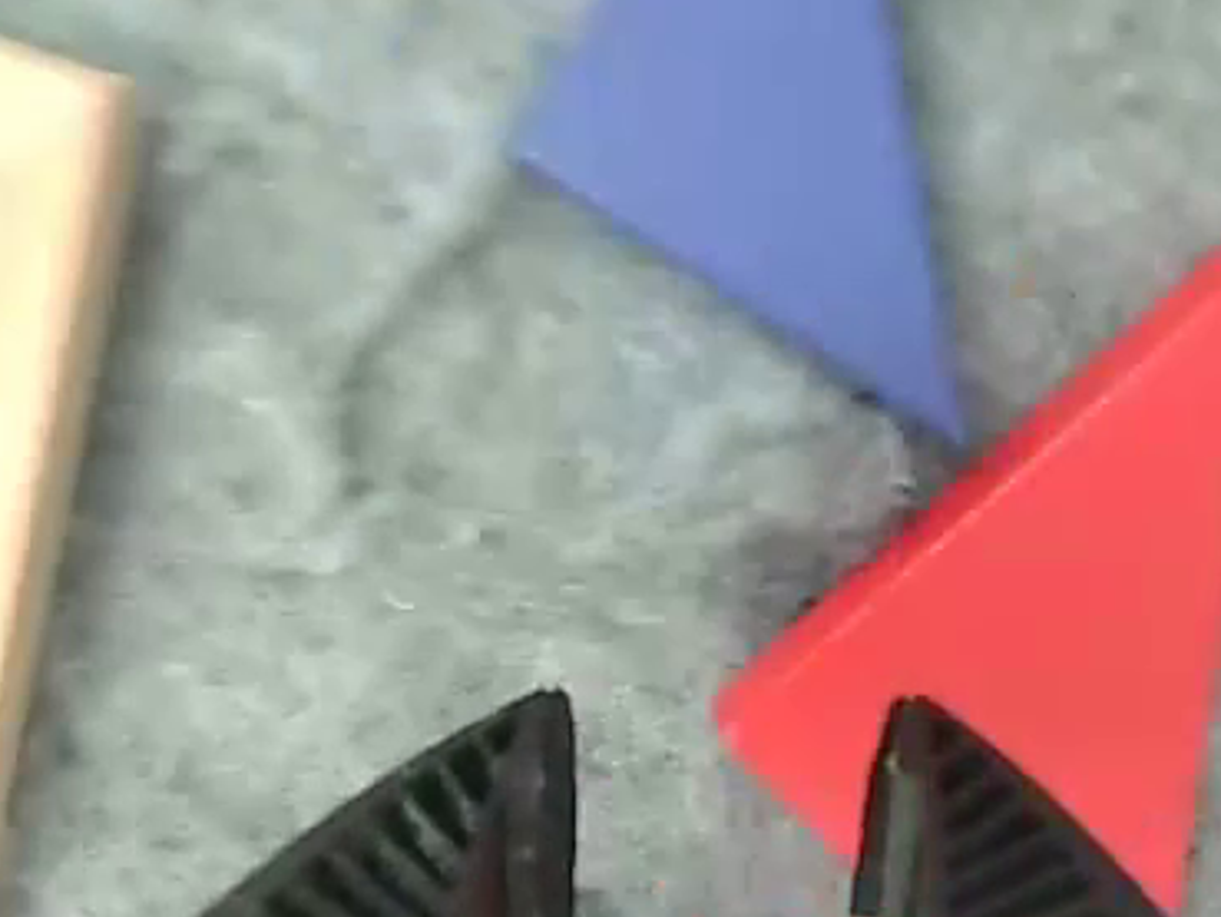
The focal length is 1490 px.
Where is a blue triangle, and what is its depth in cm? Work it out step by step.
Position in the image: (726, 104)
Endpoints: (517, 137), (902, 70)
Apparent size = √((902 - 517)² + (137 - 70)²) = 391 px
Actual size ≈ 3.3 cm
Distance from the camera = focal length × actual size / apparent size = 1490 × 3.3 / 391 = 12.6 cm
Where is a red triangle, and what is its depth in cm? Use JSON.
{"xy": [1050, 600], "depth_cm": 14.1}
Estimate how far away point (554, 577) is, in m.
0.148
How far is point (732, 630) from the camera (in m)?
0.150
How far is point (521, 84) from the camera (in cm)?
13.4
